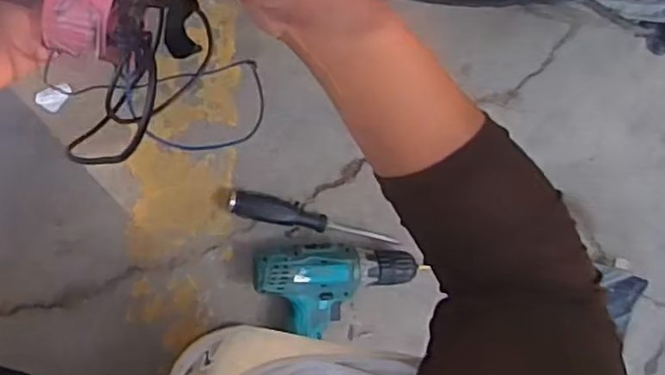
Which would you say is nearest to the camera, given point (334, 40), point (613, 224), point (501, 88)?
point (334, 40)

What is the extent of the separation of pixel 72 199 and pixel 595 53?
2.140 feet

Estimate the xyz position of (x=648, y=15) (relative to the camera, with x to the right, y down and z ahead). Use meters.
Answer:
(0.354, -0.201, 0.815)

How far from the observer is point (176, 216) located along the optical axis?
71.3 centimetres

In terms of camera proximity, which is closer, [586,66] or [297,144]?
[297,144]

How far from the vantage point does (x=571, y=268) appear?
398mm

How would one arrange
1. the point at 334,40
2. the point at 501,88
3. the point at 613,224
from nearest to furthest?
the point at 334,40 → the point at 501,88 → the point at 613,224

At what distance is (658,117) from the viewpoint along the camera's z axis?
0.900 m

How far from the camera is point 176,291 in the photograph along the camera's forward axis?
718 mm

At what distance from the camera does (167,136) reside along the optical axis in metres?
0.702

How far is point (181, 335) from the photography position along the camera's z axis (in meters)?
0.725

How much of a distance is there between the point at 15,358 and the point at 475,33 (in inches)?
25.25

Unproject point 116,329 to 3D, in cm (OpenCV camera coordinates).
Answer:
(-24.5, 16.1, 70.2)

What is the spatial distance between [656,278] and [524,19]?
1.275ft

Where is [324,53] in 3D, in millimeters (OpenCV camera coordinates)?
(-6, -66, 320)

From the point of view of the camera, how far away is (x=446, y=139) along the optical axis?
362 millimetres

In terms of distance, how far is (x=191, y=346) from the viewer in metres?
0.729

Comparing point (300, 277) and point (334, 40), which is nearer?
point (334, 40)

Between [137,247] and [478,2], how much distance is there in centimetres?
43.2

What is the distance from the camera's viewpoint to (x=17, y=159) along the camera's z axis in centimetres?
64.6

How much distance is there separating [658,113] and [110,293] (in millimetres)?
715

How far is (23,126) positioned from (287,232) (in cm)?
32.2
